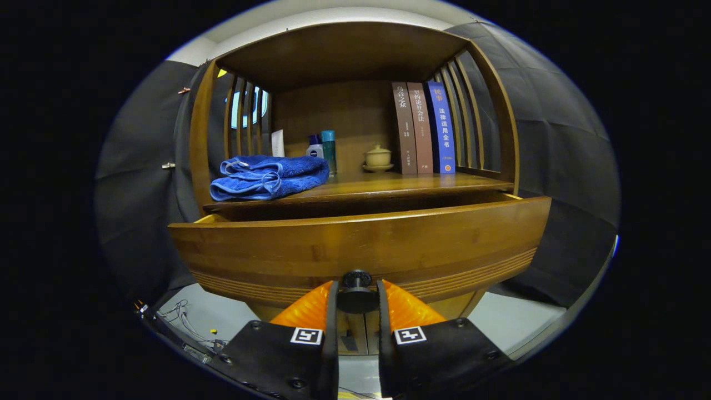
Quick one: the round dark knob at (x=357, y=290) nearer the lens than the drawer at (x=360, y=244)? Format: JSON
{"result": true}
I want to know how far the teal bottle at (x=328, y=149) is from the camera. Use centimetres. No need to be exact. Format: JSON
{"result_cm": 45}
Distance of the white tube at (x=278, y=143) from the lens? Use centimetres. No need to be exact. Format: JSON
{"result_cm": 45}
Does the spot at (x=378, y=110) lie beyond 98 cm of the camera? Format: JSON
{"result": false}
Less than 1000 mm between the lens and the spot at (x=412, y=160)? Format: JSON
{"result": true}
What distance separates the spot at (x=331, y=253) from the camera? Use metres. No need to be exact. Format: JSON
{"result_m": 0.15}
